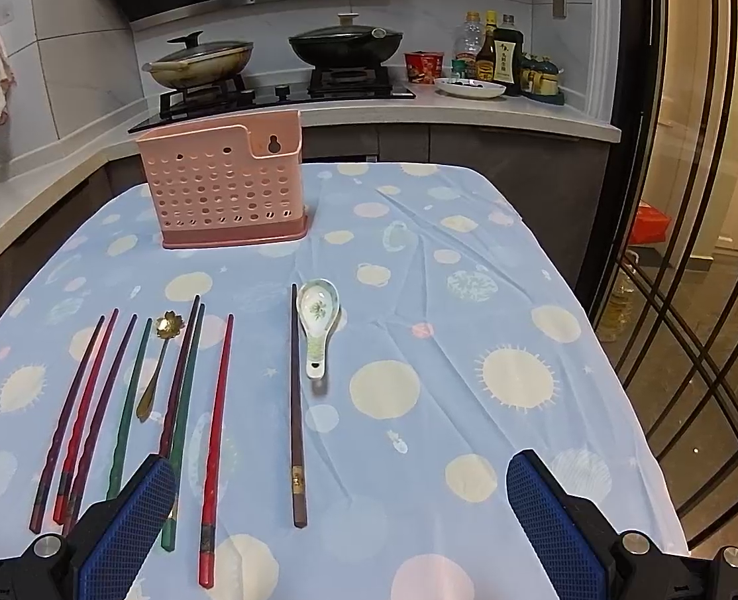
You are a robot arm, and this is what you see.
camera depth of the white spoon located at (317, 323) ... 13.7 in.
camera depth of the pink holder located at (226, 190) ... 17.1 in.
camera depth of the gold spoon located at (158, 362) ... 12.4 in.
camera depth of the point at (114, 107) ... 41.8 in.
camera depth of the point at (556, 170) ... 38.5 in.
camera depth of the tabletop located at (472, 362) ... 12.5 in.
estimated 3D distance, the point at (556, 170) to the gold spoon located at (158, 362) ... 40.5 in.
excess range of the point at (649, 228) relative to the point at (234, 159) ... 32.4 in.
